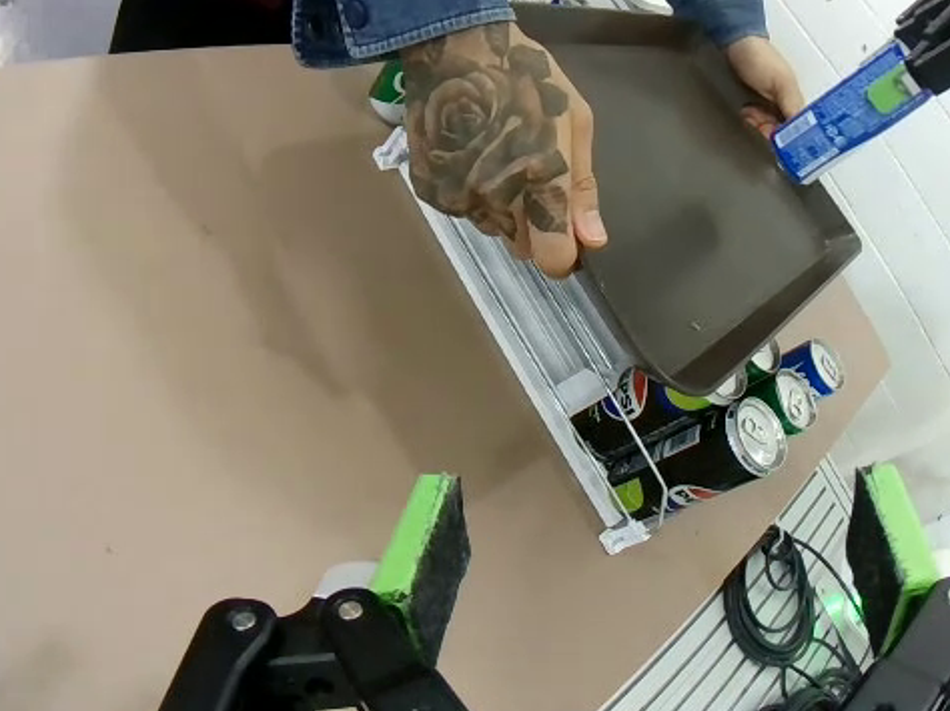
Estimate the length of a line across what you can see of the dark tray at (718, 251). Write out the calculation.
Physical size ≈ 30.6 cm
Edges: (527, 7), (774, 332)
Apparent size = √((774 − 527)² + (332 − 7)²) = 408 px
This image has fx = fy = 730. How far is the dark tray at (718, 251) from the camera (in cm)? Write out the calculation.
Depth = focal length × physical size / apparent size = 730 × 30.6 / 408 = 54.8 cm
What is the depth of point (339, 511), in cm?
42.3
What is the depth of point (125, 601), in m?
0.313
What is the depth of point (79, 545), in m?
0.312
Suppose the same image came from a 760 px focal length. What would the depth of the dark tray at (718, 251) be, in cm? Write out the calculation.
Depth = focal length × physical size / apparent size = 760 × 30.6 / 408 = 57.0 cm
